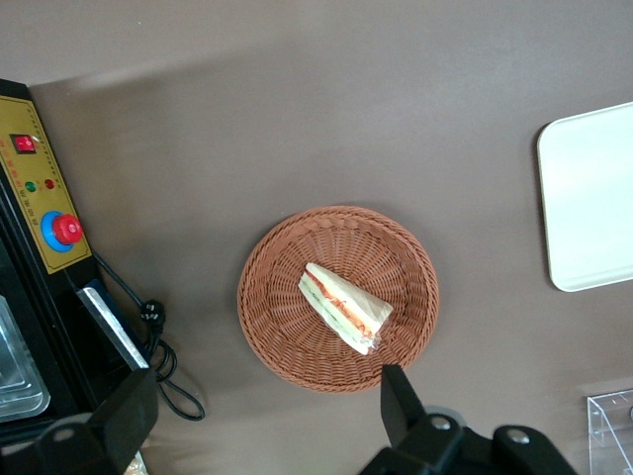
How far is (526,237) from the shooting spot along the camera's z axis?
1.932 ft

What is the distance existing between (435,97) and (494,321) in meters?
0.363

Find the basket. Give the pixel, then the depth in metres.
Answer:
(268, 327), 0.598 metres

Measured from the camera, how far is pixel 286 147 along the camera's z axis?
0.563m

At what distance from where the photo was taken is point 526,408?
659 millimetres

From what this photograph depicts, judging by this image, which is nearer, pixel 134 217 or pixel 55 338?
pixel 55 338

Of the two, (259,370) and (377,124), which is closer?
(377,124)

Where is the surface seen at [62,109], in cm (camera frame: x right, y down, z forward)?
(-37.4, -19.4, 55.5)

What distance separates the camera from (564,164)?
1.835 feet

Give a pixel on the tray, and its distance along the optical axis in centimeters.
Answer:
(593, 208), 57.3 centimeters

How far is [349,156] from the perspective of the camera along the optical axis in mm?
565

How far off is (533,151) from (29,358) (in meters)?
0.775

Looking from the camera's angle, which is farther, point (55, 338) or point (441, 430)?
point (55, 338)

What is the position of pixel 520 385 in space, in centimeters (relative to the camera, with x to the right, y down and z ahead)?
(34.3, 24.3, 64.9)

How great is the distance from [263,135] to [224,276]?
0.750ft

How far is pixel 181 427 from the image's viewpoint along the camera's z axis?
0.680m

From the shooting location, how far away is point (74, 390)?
523 mm

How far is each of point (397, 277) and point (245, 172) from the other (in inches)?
11.03

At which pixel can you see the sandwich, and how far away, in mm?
[343,308], 528 mm

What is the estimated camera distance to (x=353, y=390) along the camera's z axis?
0.595 m
